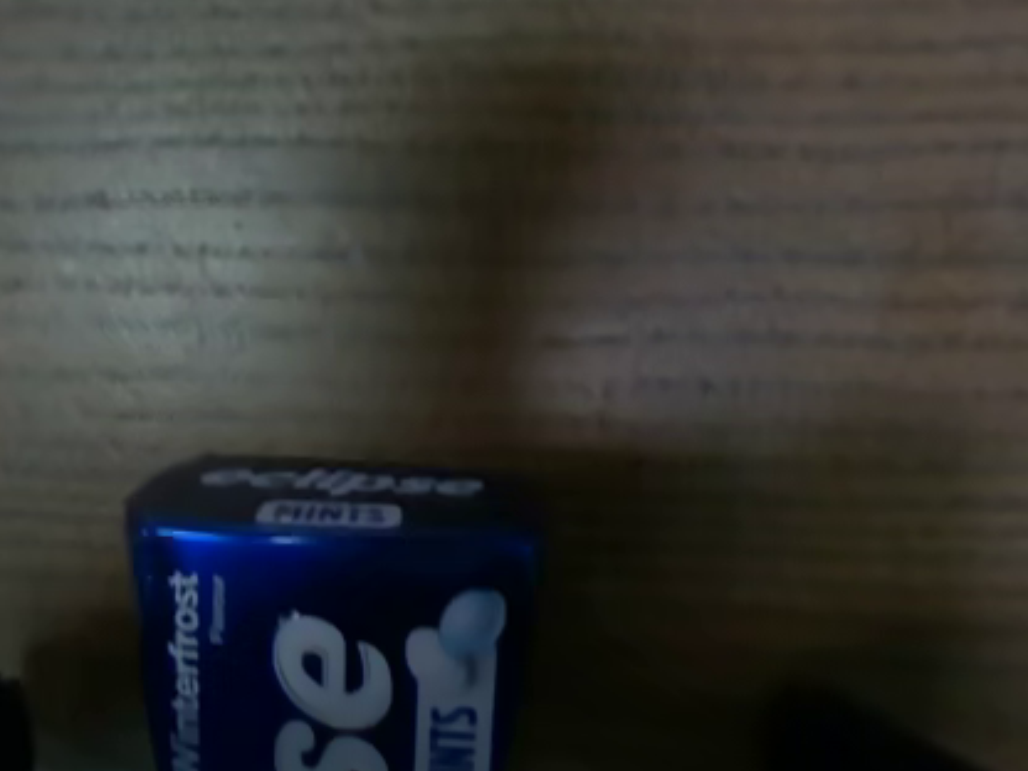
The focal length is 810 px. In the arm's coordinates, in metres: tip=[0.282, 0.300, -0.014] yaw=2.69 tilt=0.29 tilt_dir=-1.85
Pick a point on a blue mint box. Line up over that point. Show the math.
Blue mint box: pixel (337, 638)
Going straight down, the gripper lands at: (408, 683)
Error right in the picture ≈ -0.006 m
Error up in the picture ≈ 0.016 m
Picture right, in the arm's axes = (cos(yaw), sin(yaw)) = (cos(2.69), sin(2.69)) = (-0.900, 0.436)
Picture up, in the arm's axes = (-sin(yaw), cos(yaw)) = (-0.436, -0.900)
Move = error right × picture right + error up × picture up = -0.006 × (-0.900, 0.436) + 0.016 × (-0.436, -0.900) = (-0.002, -0.017) m
Target = tip + move = (0.282, 0.300) + (-0.002, -0.017) = (0.280, 0.283) m
Distance to move = √((-0.002)² + (-0.017)²) = 0.017 m
Lined up already (within 0.02 m)? 0.017 < 0.02, so yes
